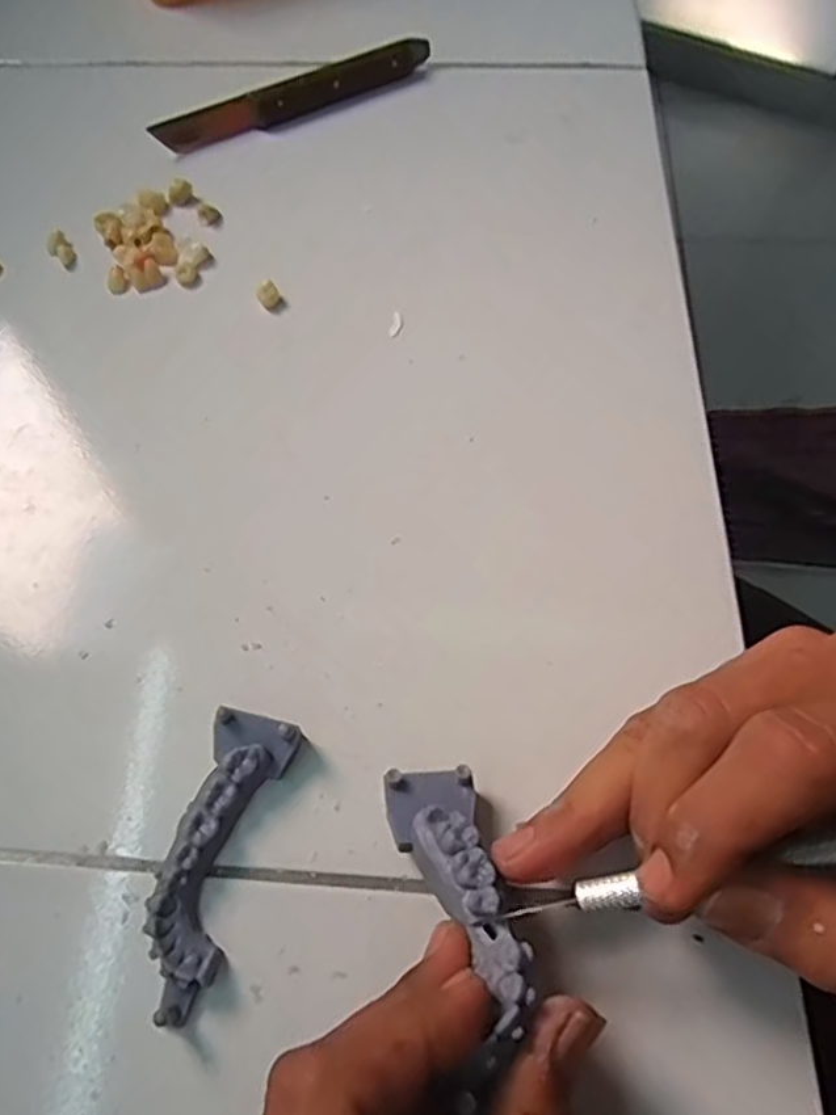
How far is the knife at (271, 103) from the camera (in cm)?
38.6
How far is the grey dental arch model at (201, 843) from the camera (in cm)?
23.1
